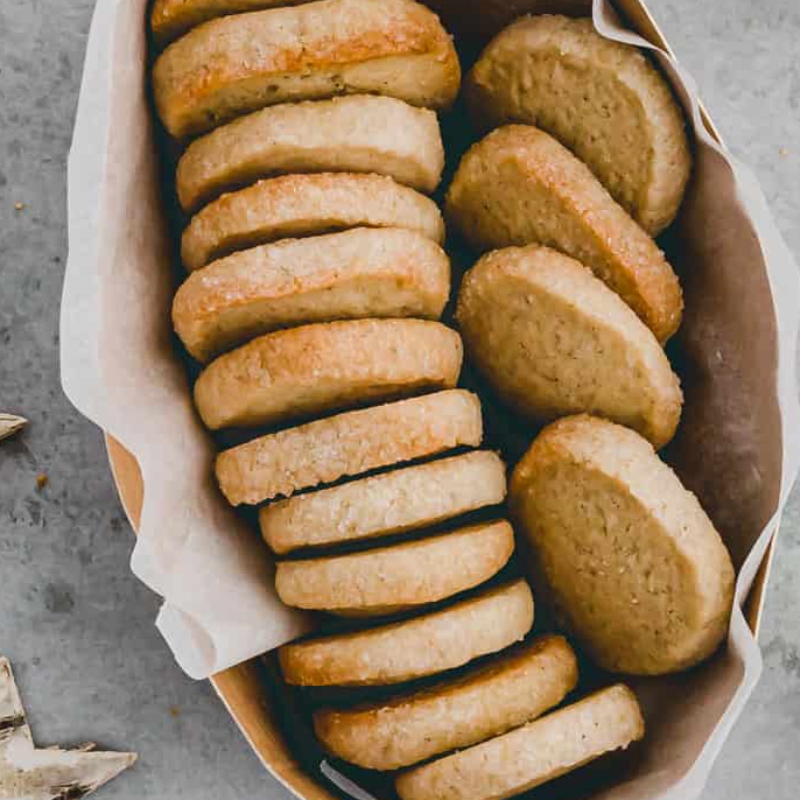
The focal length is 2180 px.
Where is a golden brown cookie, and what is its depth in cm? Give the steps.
Position in the image: (306, 60)
Opposite edges: (152, 81), (450, 39)
Size in pixels = sqrt((450 - 152)**2 + (81 - 39)**2) = 301 px
Physical size ~ 5.4 cm
Distance from the camera = focal length * physical size / size in pixels = 2180 * 5.4 / 301 = 39.1 cm
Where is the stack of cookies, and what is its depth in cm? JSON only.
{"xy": [353, 362], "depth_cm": 38.0}
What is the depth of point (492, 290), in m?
0.399
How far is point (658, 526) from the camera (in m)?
0.392
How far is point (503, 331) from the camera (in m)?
0.403
